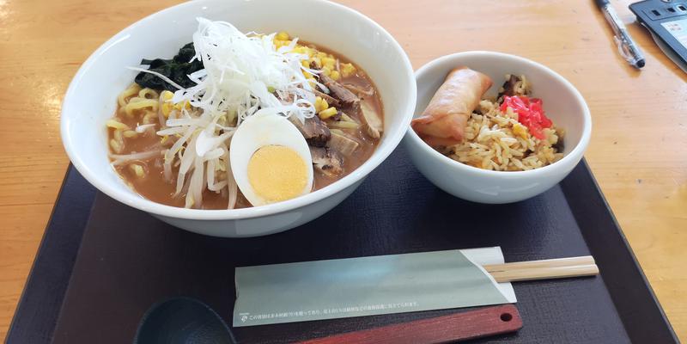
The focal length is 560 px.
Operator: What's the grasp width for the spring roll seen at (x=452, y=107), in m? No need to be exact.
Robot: ~0.03 m.
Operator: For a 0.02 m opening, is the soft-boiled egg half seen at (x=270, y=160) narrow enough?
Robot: No.
